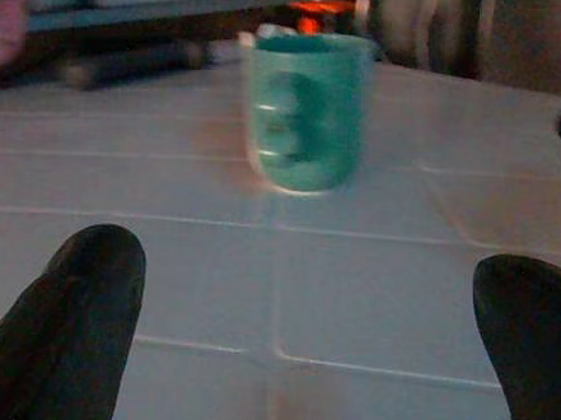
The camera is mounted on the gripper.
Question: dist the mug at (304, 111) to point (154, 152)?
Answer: 16.4 centimeters

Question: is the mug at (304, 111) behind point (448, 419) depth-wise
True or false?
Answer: true

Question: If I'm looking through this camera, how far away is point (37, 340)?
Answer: 6.5 centimeters

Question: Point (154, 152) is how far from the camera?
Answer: 41.4 centimeters

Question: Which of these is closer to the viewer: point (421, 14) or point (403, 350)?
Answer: point (403, 350)

